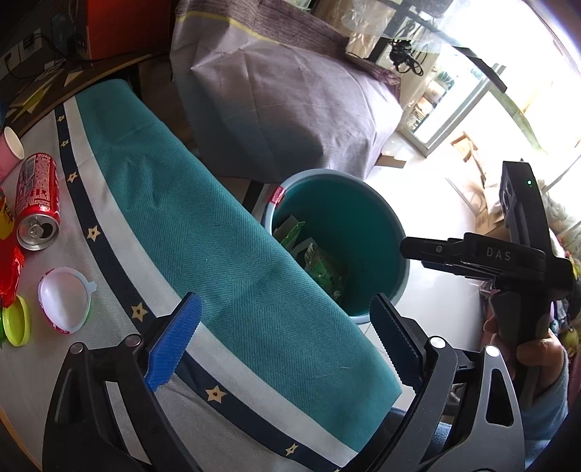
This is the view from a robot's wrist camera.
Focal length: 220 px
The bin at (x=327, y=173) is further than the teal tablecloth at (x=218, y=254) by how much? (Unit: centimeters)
15.1cm
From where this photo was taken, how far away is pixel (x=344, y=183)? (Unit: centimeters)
35.0cm
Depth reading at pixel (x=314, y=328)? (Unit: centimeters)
18.1cm
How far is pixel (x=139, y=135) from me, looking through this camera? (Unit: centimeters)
21.0cm
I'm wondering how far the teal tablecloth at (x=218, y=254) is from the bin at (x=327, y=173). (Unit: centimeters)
22.5cm
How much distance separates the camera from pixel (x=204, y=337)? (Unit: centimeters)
15.3cm
